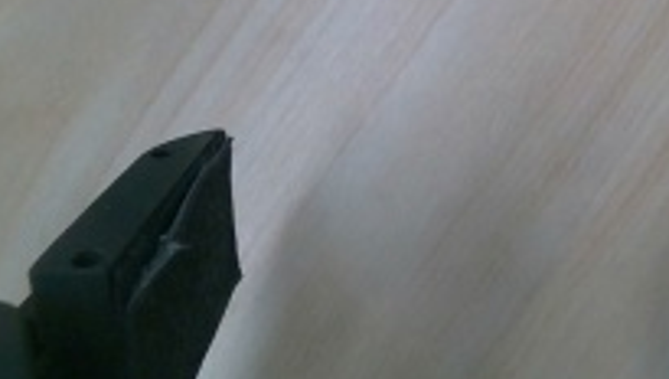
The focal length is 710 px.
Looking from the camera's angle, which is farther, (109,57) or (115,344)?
(109,57)

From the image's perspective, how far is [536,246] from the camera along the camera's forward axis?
135mm

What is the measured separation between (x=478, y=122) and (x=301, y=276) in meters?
0.045

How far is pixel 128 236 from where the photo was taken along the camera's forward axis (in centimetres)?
7.3

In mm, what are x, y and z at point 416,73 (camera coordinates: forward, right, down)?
(140, 17, -23)

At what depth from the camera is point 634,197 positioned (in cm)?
13.5

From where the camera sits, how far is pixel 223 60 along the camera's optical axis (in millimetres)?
143

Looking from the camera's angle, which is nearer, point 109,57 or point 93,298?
point 93,298

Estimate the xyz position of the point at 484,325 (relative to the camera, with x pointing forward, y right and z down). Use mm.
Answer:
(134, 29, 25)

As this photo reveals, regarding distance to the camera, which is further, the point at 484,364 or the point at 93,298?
the point at 484,364

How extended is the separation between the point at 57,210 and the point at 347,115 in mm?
59

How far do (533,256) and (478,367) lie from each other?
0.92 inches

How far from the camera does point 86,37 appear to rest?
0.477 ft

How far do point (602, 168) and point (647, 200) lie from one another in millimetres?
11

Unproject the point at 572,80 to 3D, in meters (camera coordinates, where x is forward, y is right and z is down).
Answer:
(0.137, 0.048, -0.022)

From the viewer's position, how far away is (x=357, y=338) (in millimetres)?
136

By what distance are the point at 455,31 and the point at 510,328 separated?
0.195ft

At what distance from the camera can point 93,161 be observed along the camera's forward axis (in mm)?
142

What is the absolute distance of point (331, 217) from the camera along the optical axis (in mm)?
138

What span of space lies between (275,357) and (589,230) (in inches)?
2.53

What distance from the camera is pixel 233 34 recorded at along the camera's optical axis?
5.65 inches
